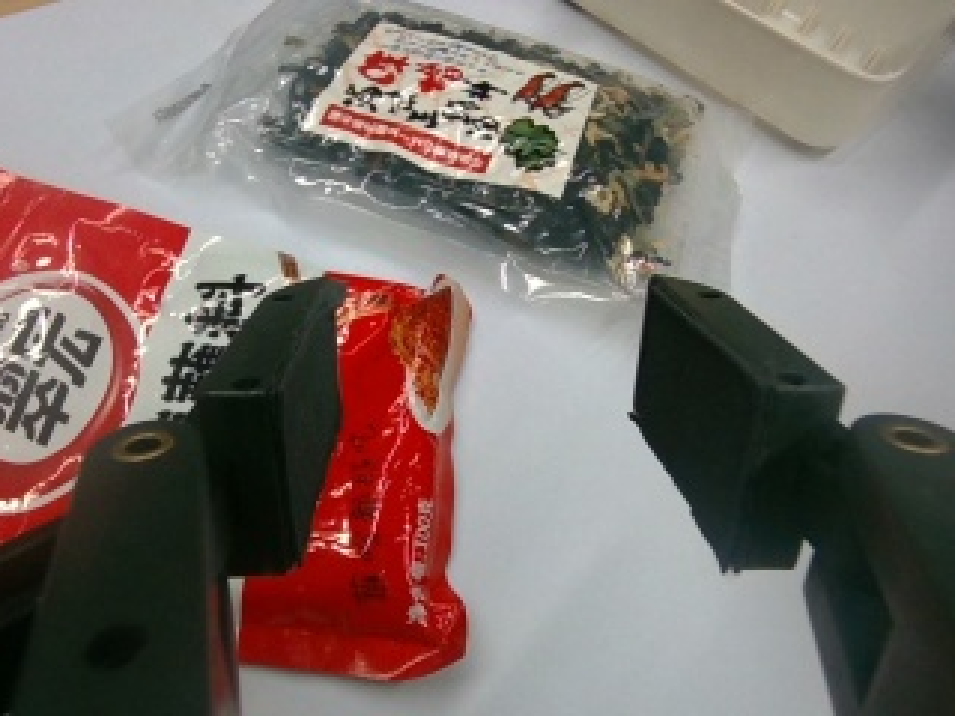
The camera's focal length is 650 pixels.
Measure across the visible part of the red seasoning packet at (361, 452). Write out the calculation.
True size ≈ 13.5 cm
Edge pixels: (350, 674), (371, 281)
Apparent size = √((371 − 350)² + (674 − 281)²) = 394 px
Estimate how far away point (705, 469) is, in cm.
8.9
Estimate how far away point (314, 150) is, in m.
0.283
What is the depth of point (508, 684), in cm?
18.9
